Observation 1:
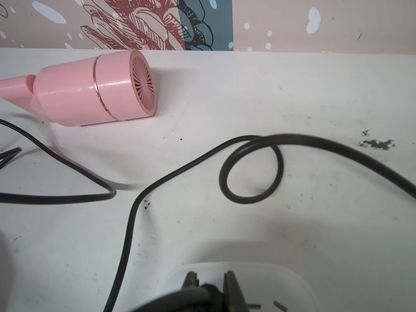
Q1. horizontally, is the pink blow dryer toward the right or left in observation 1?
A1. left

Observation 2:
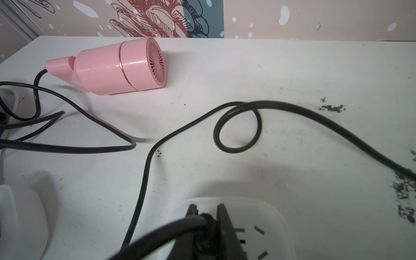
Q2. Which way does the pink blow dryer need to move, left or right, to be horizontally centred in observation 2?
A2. right

